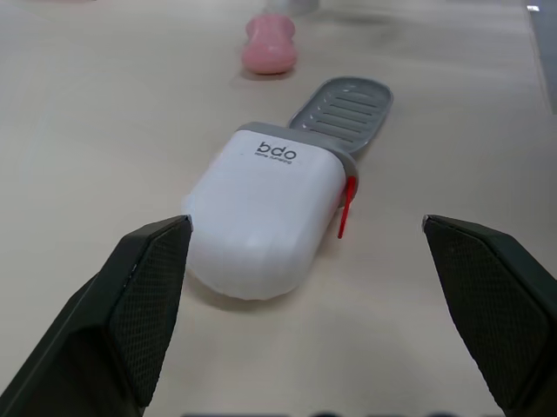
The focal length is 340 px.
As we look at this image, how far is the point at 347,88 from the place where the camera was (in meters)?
0.260

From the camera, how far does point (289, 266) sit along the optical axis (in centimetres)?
13.6

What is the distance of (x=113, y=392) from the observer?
6.1cm

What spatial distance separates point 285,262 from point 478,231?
0.239ft

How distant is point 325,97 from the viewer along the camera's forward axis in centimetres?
25.3

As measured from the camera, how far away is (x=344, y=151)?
0.165 metres

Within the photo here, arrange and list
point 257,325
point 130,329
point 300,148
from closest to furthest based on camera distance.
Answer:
1. point 130,329
2. point 257,325
3. point 300,148

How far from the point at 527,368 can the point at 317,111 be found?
0.202 metres

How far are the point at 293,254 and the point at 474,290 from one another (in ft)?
0.230

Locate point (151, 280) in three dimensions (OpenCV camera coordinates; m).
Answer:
(-0.026, 0.016, 0.071)

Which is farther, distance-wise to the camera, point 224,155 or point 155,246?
point 224,155

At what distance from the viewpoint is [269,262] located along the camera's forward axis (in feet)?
0.432

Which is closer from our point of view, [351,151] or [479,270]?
[479,270]

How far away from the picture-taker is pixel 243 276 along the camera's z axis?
0.431 feet

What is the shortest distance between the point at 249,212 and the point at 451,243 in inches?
3.03

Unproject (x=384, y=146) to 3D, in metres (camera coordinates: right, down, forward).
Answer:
(0.065, -0.036, 0.210)

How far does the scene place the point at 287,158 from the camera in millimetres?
162

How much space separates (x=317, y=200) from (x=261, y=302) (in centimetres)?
4.9

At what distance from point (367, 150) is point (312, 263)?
0.090 metres

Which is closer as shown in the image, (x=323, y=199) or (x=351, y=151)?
(x=323, y=199)

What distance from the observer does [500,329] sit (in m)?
0.068

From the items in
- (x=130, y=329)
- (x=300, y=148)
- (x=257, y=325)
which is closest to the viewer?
(x=130, y=329)

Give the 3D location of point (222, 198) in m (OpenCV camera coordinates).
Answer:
(-0.024, -0.003, 0.146)
